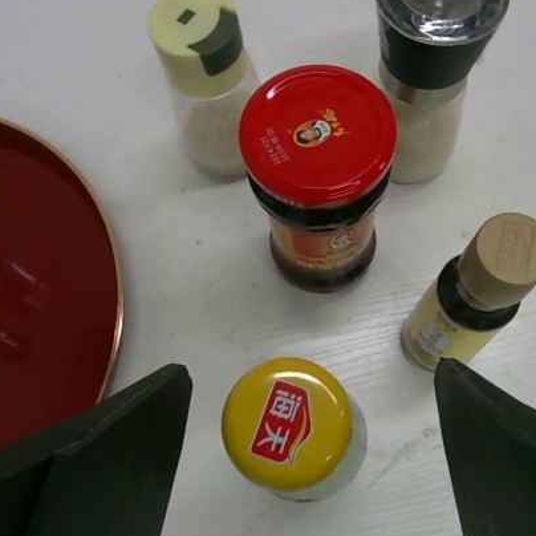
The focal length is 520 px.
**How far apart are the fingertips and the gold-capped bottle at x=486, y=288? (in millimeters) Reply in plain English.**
Distance from the fingertips to the gold-capped bottle at x=486, y=288: 76 millimeters.

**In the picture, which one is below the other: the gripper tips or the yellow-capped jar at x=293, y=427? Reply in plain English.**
In the picture, the yellow-capped jar at x=293, y=427 is below the gripper tips.

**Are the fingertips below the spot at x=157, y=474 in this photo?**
No.

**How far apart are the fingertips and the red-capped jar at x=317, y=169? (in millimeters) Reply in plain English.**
Distance from the fingertips to the red-capped jar at x=317, y=169: 96 millimeters.

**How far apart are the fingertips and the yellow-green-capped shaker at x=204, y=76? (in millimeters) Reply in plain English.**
Distance from the fingertips to the yellow-green-capped shaker at x=204, y=76: 196 millimeters.

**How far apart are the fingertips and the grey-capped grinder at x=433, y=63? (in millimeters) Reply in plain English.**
Distance from the fingertips to the grey-capped grinder at x=433, y=63: 175 millimeters.

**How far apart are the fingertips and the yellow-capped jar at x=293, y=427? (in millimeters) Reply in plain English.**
Distance from the fingertips to the yellow-capped jar at x=293, y=427: 16 millimeters.

